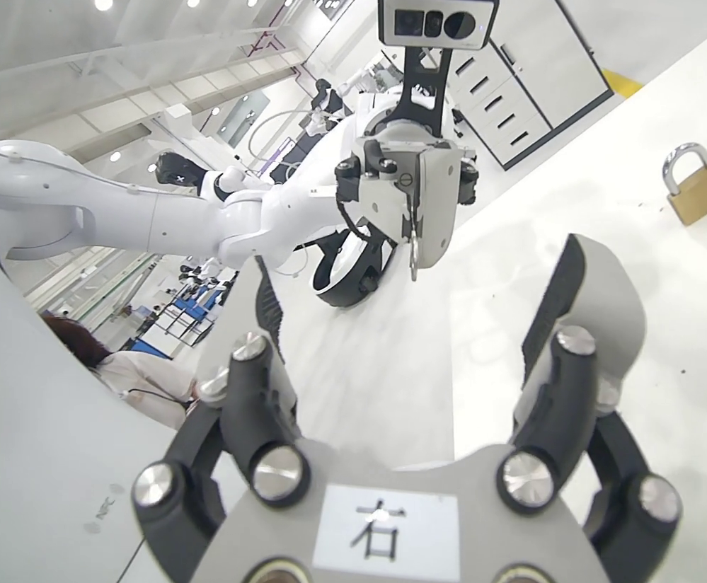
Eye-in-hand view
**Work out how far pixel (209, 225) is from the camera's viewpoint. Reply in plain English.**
Looking through the camera, pixel (209, 225) is about 18.4 in away.

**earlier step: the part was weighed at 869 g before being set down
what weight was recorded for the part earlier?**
the part weighed 869 g.

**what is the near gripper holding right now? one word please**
nothing

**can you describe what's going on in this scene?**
a robot gripper is open over a white surface in a bright lab or workshop, with a second white robot arm and gripper facing it. there are white cabinets with dark handles behind, and a person with reddish-brown hair is off to the left. more equipment fills the background.

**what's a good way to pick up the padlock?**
grip the body by its sides

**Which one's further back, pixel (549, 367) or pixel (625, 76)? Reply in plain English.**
Out of pixel (549, 367) and pixel (625, 76), the one further from the camera is pixel (625, 76).

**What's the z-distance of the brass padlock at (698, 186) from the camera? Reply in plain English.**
The distance between the lens and the brass padlock at (698, 186) is 8.4 in.

